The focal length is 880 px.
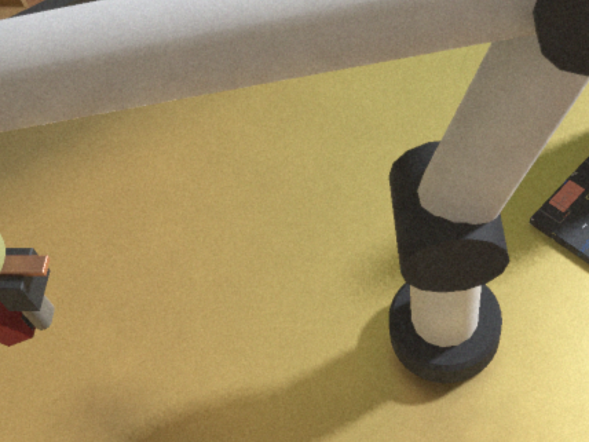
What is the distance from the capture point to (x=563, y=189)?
835mm

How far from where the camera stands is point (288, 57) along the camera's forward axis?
43.4cm

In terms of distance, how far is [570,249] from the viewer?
808mm

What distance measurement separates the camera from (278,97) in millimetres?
957

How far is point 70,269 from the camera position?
2.873 feet

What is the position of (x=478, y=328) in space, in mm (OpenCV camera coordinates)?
(157, 92, 746)

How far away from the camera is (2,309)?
696 mm

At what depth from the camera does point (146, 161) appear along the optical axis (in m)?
0.93

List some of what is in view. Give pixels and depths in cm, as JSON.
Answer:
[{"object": "cube", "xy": [2, 322], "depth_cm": 69.3}]

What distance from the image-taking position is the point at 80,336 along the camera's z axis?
2.739ft

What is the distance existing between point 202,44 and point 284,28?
1.61 inches

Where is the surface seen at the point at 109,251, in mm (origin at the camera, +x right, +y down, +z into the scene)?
(-182, 30, 881)
